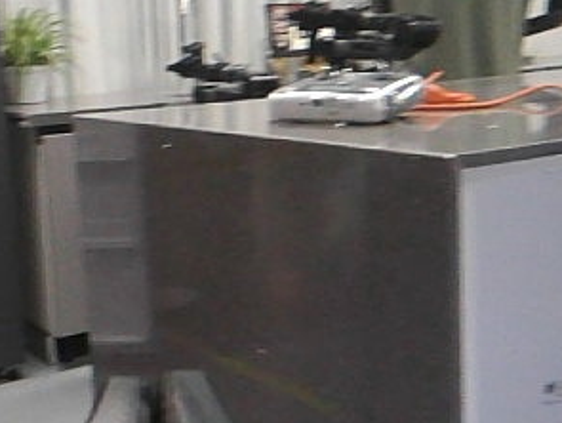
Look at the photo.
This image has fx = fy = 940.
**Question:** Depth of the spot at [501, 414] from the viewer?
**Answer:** 106.5 centimeters

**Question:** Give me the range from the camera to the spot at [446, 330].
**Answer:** 99.3 centimeters

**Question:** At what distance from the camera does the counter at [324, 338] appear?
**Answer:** 112.9 centimeters

